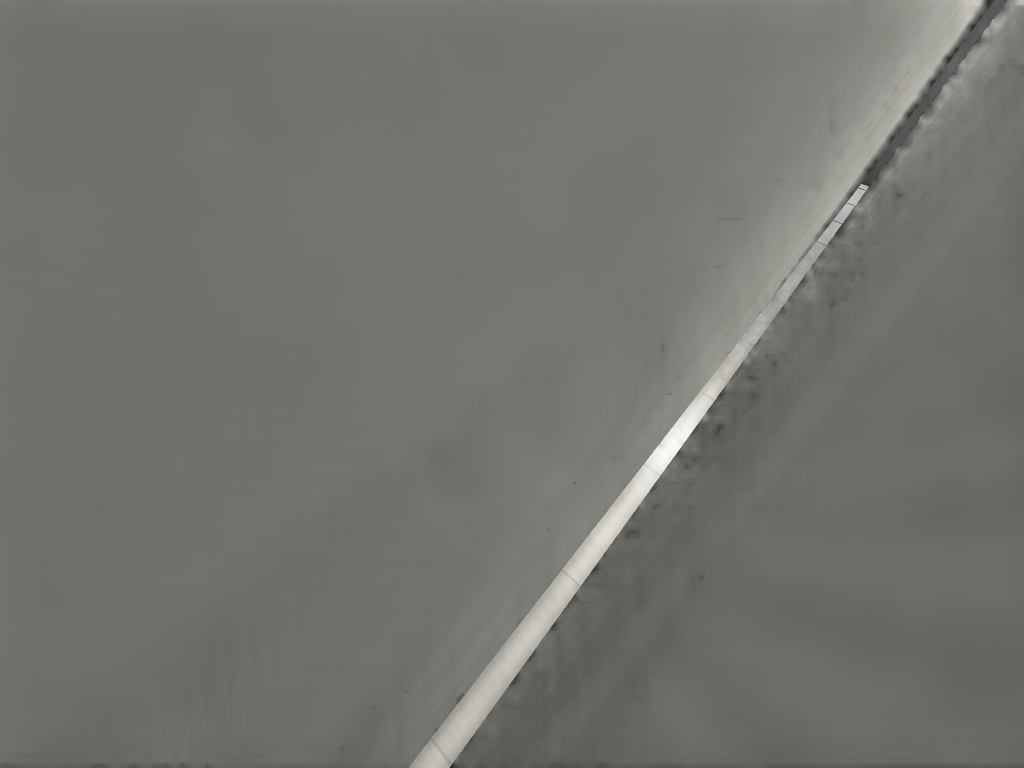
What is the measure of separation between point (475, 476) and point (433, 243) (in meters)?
0.123

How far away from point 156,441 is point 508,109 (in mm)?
83

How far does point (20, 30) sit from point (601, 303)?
0.556 ft

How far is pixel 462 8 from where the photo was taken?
0.201 feet

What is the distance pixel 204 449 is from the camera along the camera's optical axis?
0.230 feet

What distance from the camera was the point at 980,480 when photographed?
35 mm

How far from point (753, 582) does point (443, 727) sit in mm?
1424

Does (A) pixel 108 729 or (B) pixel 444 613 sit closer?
(A) pixel 108 729

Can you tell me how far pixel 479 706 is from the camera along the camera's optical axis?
1.172 m

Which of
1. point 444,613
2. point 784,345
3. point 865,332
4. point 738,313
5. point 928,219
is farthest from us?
point 738,313

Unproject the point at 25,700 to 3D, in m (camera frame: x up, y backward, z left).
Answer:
(-0.054, -0.071, 0.084)

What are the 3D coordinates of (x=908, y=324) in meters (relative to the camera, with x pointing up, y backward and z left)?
(0.012, -0.080, -0.077)

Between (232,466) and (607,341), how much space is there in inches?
7.33

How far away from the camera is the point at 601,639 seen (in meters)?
0.168

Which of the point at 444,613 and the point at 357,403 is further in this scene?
the point at 444,613

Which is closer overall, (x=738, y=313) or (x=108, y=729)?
(x=108, y=729)

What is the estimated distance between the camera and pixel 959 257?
0.259 feet

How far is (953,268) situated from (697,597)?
0.080 metres

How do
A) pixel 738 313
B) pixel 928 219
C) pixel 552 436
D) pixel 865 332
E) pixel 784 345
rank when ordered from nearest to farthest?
pixel 865 332 → pixel 928 219 → pixel 552 436 → pixel 784 345 → pixel 738 313

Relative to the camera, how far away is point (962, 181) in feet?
0.407

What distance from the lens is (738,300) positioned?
2.431 ft

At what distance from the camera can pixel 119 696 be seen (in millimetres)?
88

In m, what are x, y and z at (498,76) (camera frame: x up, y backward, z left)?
(0.054, -0.073, 0.002)
